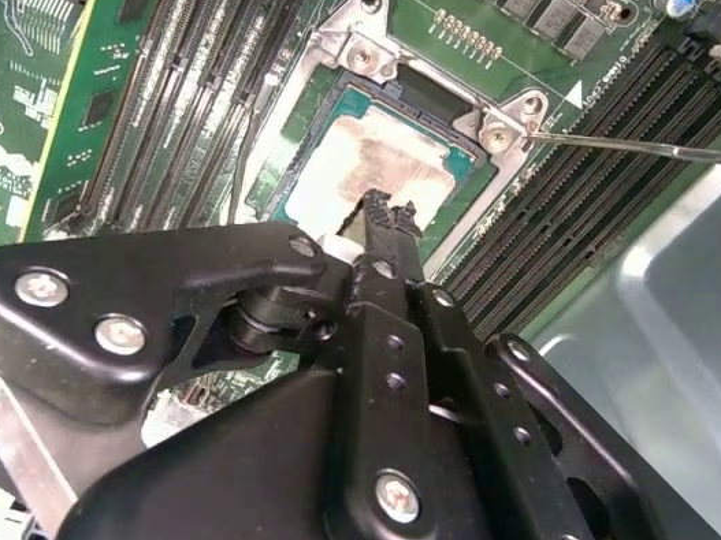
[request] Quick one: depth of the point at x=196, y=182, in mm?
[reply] about 172 millimetres
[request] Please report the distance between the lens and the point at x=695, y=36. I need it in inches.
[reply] about 5.5 inches
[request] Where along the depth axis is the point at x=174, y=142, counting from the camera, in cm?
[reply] about 16.4 centimetres
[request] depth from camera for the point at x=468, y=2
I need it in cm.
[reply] about 14.5 centimetres
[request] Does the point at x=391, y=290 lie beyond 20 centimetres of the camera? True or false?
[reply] false
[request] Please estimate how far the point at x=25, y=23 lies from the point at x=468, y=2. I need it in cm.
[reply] about 12.2 centimetres
